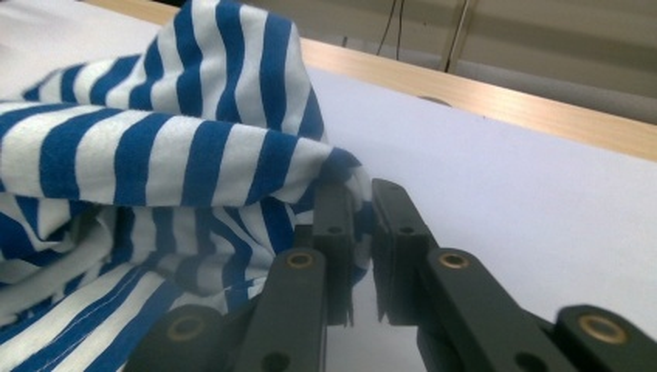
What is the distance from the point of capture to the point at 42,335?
0.114 m

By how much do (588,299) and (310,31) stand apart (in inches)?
58.63

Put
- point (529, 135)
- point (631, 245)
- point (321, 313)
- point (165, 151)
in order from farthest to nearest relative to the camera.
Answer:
point (529, 135)
point (631, 245)
point (165, 151)
point (321, 313)

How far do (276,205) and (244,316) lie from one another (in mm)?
66

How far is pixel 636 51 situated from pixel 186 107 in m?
1.458

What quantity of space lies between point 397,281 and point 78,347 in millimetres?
107

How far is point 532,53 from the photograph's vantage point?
119.2cm

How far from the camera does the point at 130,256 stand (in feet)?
0.511

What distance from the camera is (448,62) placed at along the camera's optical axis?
4.321 ft

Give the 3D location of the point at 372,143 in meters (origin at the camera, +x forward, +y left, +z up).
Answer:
(0.250, -0.034, 0.032)

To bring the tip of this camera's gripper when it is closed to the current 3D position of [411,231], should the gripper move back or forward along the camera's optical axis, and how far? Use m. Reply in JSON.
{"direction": "back", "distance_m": 0.033}

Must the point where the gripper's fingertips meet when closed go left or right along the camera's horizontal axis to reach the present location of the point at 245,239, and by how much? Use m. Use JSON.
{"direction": "left", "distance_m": 0.042}

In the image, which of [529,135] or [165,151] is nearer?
[165,151]

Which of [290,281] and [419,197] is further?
[419,197]

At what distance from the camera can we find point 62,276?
0.471ft

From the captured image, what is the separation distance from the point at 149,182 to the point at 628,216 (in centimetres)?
26.4

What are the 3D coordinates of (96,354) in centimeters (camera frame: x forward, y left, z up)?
(10.7, 7.4, -5.4)

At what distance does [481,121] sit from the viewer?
27.5 cm

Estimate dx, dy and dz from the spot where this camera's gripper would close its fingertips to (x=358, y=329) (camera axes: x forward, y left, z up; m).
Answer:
(0.042, -0.005, -0.057)

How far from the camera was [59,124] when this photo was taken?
0.339ft

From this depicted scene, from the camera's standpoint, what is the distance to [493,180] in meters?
0.227

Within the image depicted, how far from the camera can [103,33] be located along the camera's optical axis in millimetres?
370

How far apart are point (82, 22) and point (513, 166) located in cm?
47.6

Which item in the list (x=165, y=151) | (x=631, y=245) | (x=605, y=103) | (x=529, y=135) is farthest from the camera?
(x=605, y=103)

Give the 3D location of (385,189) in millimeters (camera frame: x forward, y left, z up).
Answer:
(102, -18, -1)

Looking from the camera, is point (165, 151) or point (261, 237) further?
point (261, 237)

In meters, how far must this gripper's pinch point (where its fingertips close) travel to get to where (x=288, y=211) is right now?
0.027
